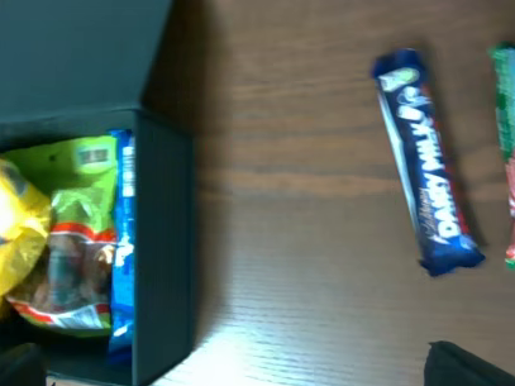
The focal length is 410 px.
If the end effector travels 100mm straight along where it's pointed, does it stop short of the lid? Yes.
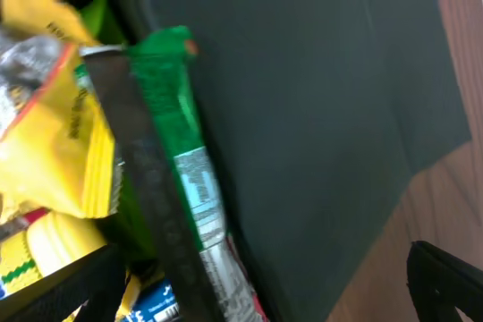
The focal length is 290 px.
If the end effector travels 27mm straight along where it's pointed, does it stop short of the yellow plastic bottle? No.
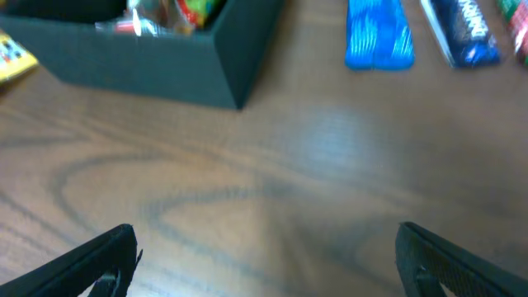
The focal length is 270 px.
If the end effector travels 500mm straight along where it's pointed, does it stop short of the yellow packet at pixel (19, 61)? No.
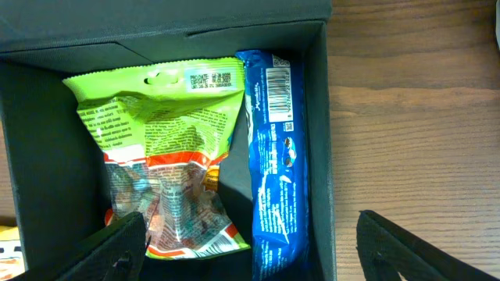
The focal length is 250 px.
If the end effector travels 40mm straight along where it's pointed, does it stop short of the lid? Yes.
